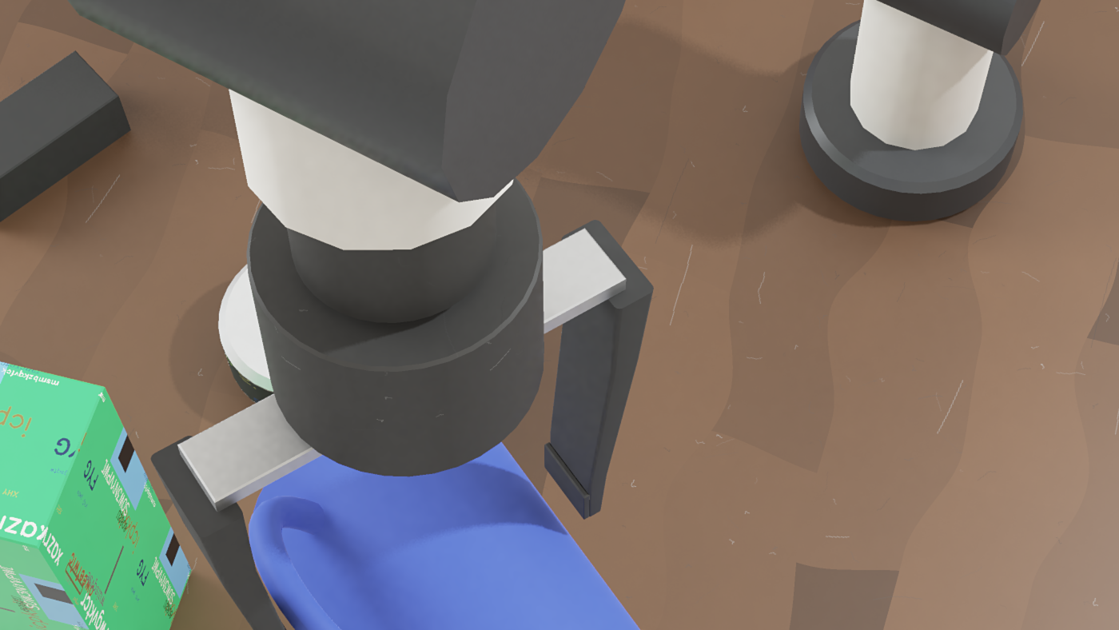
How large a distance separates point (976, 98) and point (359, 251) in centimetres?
63.3

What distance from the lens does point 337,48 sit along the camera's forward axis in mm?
394

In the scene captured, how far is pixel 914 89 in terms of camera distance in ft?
3.377

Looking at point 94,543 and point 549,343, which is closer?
point 94,543

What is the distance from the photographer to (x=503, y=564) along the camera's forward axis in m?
0.654

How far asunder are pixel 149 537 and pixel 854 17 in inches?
18.63

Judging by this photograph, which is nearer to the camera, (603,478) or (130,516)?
(603,478)

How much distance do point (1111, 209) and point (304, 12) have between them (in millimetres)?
774

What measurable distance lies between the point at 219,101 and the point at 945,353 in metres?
0.399

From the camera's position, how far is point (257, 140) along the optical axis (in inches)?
17.94

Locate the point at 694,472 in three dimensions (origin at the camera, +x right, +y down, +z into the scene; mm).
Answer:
(65, 75, 1033)

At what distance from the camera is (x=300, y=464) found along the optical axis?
1.816 ft

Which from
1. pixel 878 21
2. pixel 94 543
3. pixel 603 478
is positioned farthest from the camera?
pixel 878 21

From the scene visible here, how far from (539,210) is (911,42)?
0.214m

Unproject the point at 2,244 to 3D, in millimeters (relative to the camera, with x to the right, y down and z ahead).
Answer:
(-283, -36, 1101)

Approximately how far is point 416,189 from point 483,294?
0.065 meters

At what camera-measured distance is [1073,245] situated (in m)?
1.086

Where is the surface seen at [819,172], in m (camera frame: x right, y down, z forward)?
(0.132, -0.072, 1.098)

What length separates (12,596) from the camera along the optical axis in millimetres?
877

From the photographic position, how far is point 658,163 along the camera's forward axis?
1115mm

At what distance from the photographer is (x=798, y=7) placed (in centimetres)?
115.9

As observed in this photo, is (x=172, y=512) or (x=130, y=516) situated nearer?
(x=130, y=516)

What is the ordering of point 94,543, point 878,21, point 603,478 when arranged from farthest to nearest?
point 878,21, point 94,543, point 603,478
